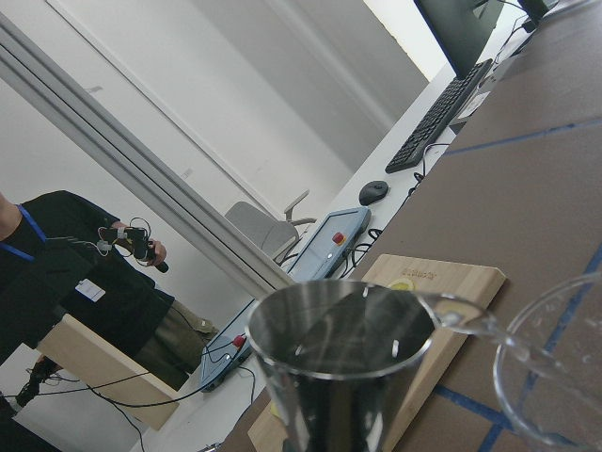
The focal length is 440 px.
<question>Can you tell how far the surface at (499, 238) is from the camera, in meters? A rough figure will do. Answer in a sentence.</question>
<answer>The surface at (499, 238) sits 0.52m from the camera.</answer>
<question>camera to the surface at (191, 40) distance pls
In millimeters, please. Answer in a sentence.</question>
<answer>From the viewpoint of this photo, the surface at (191, 40) is 2541mm away.</answer>
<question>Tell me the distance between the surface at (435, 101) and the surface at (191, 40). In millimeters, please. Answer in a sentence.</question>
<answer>A string stretched from the surface at (435, 101) to the surface at (191, 40) would measure 1724mm.</answer>
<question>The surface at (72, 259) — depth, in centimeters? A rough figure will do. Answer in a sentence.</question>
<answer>From the lens, the surface at (72, 259) is about 114cm away.</answer>
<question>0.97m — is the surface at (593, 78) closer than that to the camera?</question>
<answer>yes</answer>
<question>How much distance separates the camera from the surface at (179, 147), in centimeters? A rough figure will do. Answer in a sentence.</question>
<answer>Looking through the camera, the surface at (179, 147) is about 251cm away.</answer>
